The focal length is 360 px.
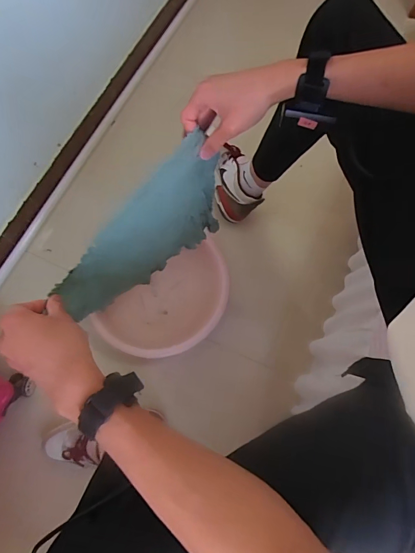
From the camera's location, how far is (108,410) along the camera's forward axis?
332 mm

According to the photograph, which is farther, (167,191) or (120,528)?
(167,191)

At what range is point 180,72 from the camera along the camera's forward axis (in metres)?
1.47

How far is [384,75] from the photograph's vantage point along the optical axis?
0.39 meters

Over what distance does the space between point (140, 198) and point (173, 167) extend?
0.06 m

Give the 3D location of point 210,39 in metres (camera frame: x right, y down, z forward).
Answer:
(0.013, -1.123, 1.723)

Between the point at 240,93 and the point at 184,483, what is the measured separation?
0.42m

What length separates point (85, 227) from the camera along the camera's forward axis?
121.9cm

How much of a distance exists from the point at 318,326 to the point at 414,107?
0.63 m

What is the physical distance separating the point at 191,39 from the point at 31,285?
49.86 inches

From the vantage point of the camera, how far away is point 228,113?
46.0 centimetres

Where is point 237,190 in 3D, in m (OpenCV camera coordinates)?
(0.082, -0.236, 0.996)

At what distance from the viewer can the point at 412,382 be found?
0.32 m

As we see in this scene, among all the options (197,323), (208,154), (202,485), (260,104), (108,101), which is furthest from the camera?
(108,101)

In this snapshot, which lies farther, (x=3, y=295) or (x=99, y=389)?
(x=3, y=295)

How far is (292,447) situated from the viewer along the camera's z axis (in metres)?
0.41

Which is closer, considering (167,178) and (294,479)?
(294,479)

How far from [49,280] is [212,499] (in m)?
0.97

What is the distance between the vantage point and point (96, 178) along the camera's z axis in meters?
1.24

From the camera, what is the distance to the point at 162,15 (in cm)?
136.6

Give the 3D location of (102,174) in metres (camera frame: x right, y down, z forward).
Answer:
(-0.362, -0.353, 1.256)

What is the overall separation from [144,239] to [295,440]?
34.5 centimetres

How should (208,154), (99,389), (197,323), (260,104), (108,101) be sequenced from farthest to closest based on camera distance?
(108,101)
(197,323)
(208,154)
(260,104)
(99,389)
